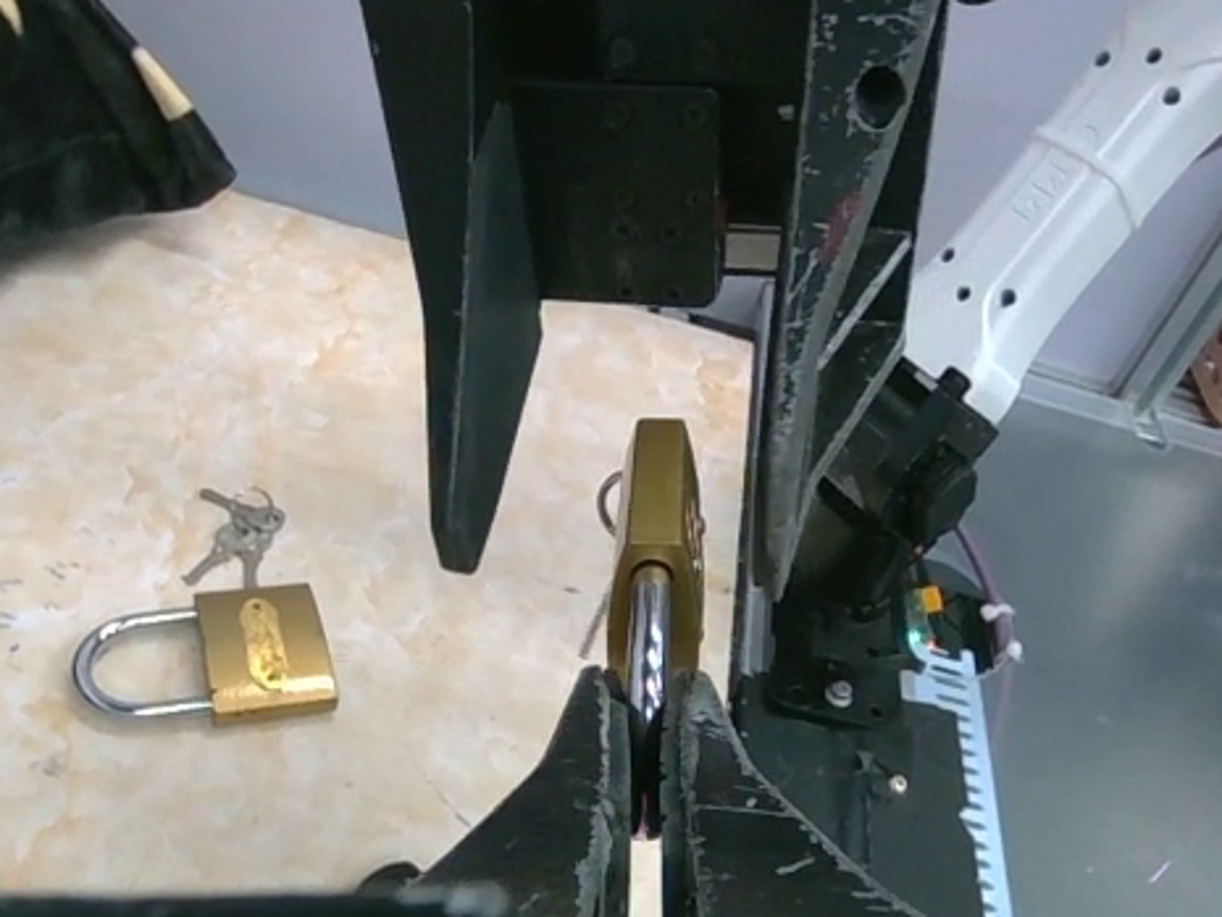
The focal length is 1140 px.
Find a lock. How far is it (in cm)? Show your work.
Position in the image: (266, 655)
Edges: (73, 673), (327, 646)
Span in the image = √((327 − 73)² + (673 − 646)²) = 255 px
Actual span ≈ 10.1 cm
Depth = focal length × actual span / span in the image = 1140 × 10.1 / 255 = 45.2 cm
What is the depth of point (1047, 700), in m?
0.605
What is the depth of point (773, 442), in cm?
18.1
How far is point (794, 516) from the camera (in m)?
0.185
